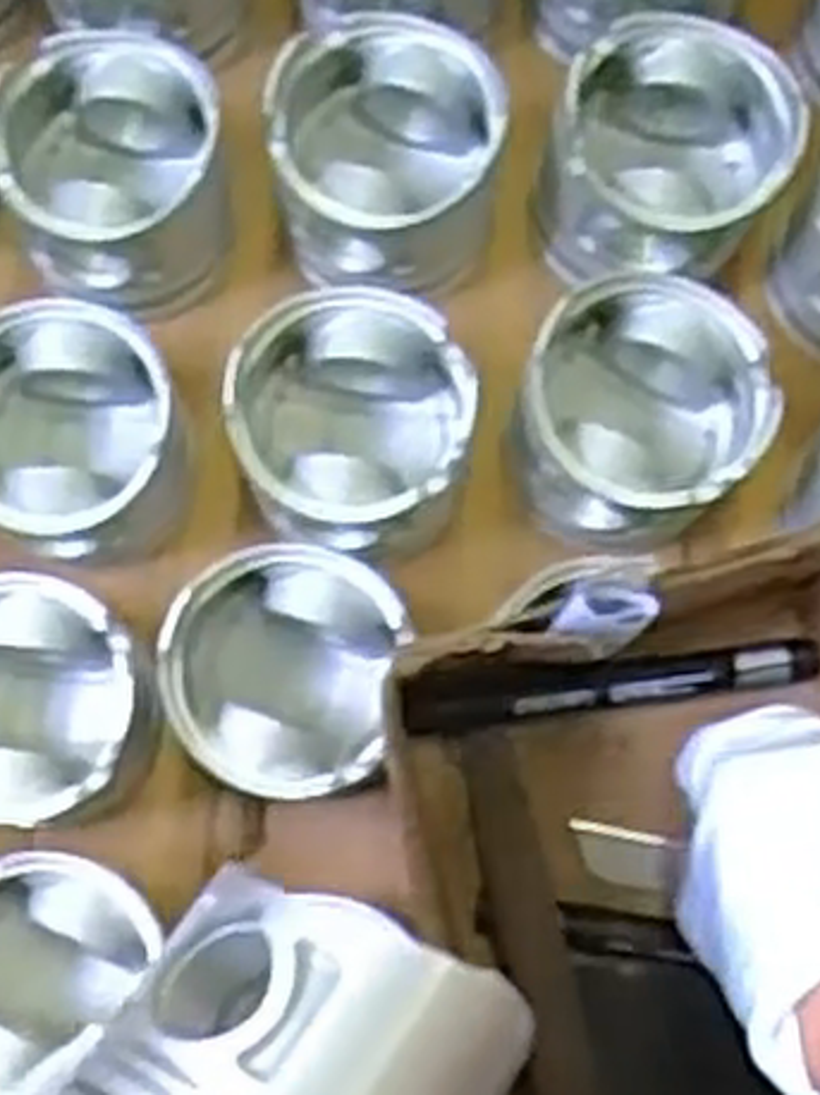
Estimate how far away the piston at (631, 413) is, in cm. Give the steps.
Endpoints: (647, 274), (647, 550)
Actual span: about 10.9 cm
Span in pixels = 550 - 274 = 276 px
Focal length: about 1760 px
Distance = focal length * actual span / span in pixels = 1760 * 10.9 / 276 = 69.5 cm
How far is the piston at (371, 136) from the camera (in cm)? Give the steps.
Endpoints: (385, 12), (387, 288)
Actual span: about 11.5 cm
Span in pixels = sqrt((387 - 385)^2 + (288 - 12)^2) = 276 px
Distance = focal length * actual span / span in pixels = 1760 * 11.5 / 276 = 73.3 cm
